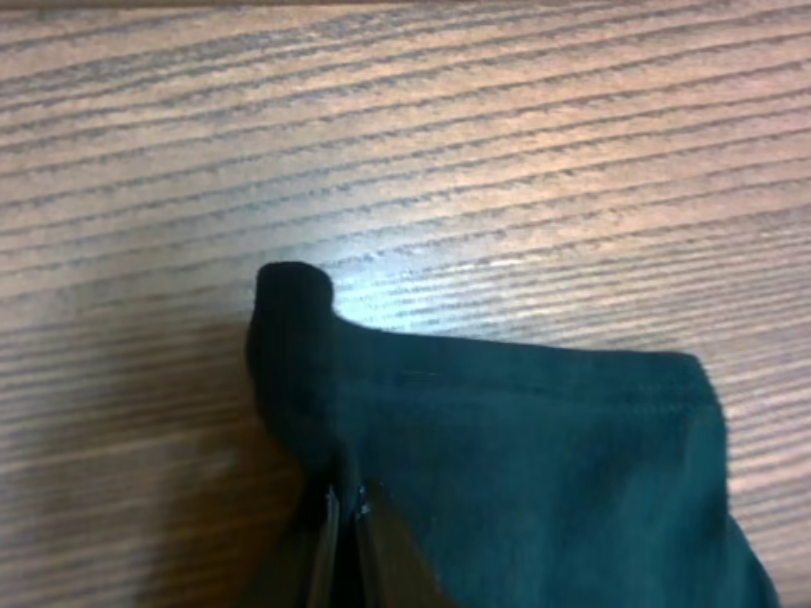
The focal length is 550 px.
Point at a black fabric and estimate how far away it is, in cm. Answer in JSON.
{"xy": [543, 450], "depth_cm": 14.4}
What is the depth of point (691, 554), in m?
0.148
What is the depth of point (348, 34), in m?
0.160
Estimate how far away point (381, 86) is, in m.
0.159
